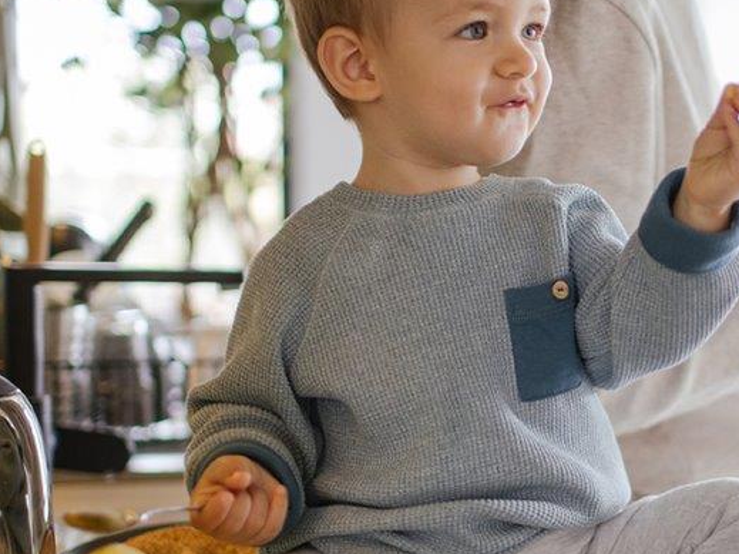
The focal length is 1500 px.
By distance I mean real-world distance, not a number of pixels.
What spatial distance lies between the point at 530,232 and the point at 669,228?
11 centimetres

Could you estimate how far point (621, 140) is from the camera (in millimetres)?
1228

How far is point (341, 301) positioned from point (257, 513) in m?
0.15

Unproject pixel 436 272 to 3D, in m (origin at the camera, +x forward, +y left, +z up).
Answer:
(0.96, -0.04, 0.00)

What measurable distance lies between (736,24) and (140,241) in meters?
2.47

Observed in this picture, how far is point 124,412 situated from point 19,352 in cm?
28

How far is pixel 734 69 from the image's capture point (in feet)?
18.6

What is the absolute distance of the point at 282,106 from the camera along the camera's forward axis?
16.4 feet

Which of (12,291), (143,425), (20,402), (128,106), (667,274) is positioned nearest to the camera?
(667,274)

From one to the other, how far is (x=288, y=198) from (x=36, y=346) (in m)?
1.68

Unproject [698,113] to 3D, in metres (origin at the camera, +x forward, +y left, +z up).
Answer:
(1.32, -0.29, 0.15)

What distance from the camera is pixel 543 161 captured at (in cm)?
122

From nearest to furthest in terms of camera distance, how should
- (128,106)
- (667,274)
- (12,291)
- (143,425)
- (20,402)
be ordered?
(667,274) < (20,402) < (12,291) < (143,425) < (128,106)

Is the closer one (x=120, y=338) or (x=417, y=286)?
(x=417, y=286)

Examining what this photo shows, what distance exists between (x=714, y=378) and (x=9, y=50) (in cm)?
136

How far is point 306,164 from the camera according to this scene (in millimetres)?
6440

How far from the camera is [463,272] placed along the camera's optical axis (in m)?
0.95

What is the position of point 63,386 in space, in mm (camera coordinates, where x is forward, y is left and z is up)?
(1976, 384, -138)

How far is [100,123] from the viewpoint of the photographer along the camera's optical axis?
5330 mm

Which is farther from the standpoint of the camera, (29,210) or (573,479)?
(29,210)

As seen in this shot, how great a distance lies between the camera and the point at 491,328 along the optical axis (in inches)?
37.2

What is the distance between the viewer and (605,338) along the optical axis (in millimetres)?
946

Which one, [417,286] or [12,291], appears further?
[12,291]
